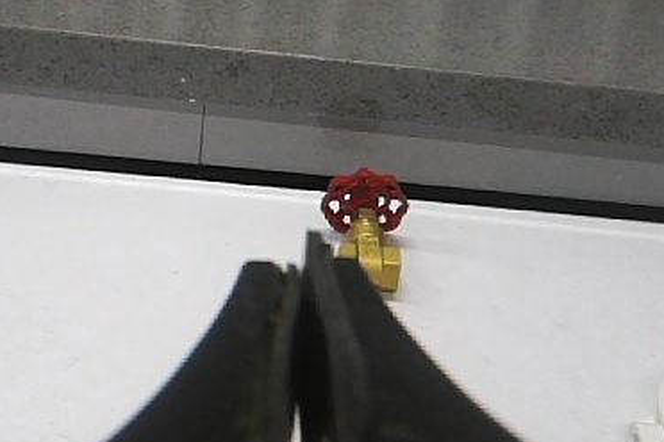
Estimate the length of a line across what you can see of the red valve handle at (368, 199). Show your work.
True size: about 5.1 cm
Edge pixels: (321, 201), (405, 198)
Apparent size = sqrt((405 - 321)^2 + (201 - 198)^2) = 84 px
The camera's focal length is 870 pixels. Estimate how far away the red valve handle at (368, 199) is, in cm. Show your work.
Distance from the camera = focal length * true size / apparent size = 870 * 5.1 / 84 = 52.8 cm
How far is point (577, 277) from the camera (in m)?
0.524
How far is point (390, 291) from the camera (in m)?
0.484
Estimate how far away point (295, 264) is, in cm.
50.8
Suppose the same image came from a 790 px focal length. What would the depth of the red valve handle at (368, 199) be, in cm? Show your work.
Distance from the camera = focal length * true size / apparent size = 790 * 5.1 / 84 = 48.0 cm
